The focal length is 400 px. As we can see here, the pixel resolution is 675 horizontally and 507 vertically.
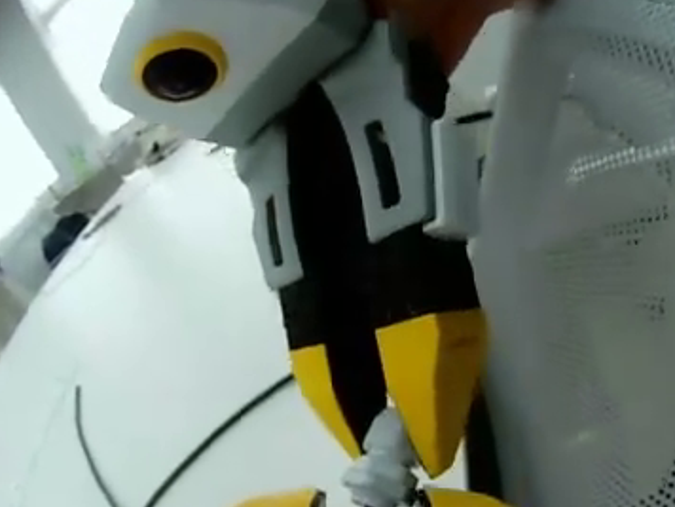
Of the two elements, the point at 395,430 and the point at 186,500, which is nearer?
the point at 395,430

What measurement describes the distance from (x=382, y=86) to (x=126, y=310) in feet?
1.956

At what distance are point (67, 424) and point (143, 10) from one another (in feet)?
1.805

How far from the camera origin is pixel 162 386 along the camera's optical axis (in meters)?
0.391

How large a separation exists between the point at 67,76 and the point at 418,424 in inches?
114.60

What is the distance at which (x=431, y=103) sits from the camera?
105 millimetres

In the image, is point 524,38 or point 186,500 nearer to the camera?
point 524,38

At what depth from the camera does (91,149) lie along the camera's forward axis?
7.461 ft

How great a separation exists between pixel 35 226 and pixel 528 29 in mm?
1808

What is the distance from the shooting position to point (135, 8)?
0.083 meters

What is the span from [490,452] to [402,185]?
0.647 ft

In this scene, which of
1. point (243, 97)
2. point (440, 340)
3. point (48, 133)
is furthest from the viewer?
point (48, 133)

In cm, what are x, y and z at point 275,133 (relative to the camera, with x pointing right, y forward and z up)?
(-2.3, 14.4, 4.5)

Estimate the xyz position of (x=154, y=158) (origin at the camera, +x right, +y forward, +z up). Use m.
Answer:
(-0.665, 1.336, 0.361)

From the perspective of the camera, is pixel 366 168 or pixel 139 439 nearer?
pixel 366 168

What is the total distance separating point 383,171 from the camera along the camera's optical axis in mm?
110

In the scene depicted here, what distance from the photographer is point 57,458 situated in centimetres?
38.0

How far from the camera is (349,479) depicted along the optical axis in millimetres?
104

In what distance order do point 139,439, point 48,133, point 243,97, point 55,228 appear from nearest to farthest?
point 243,97 < point 139,439 < point 55,228 < point 48,133

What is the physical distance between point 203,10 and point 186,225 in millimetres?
669

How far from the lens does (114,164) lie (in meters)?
2.006

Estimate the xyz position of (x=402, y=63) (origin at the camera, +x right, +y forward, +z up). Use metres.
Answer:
(0.017, 0.104, 0.054)

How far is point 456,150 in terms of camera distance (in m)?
0.100
